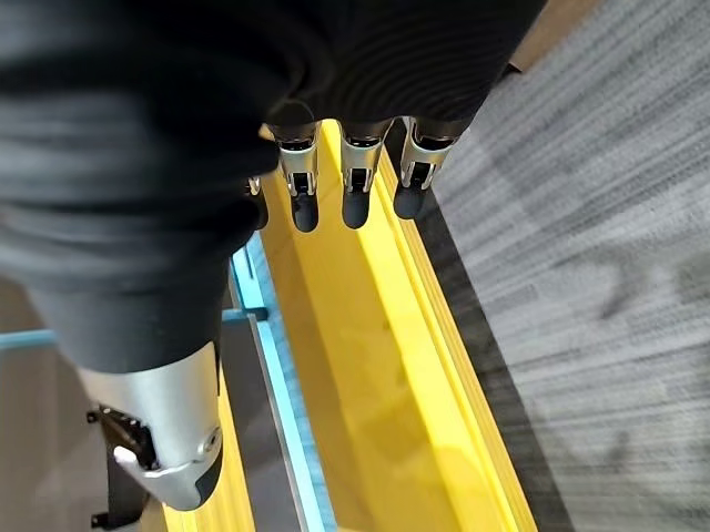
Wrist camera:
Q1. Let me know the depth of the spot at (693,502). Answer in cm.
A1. 39.5cm

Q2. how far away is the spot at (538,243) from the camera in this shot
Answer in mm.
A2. 513mm

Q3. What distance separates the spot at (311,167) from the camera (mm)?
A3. 158mm

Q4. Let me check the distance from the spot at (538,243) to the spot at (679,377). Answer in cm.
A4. 22.7cm

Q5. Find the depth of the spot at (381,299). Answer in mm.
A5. 548mm

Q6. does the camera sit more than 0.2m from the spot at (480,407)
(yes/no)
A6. yes

